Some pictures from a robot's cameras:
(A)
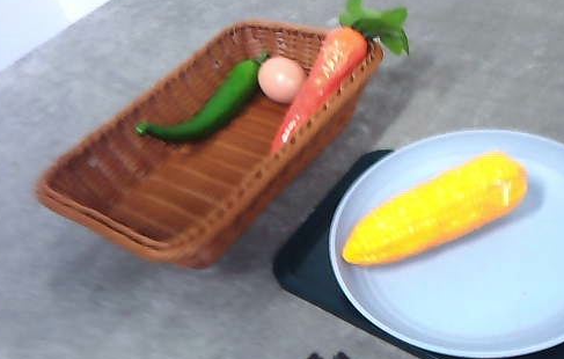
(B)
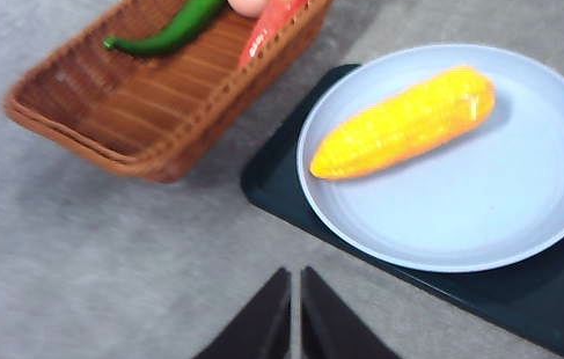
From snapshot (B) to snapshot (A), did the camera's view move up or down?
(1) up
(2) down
1
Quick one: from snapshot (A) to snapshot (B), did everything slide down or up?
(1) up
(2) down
1
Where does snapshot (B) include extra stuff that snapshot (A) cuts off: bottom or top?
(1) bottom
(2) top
1
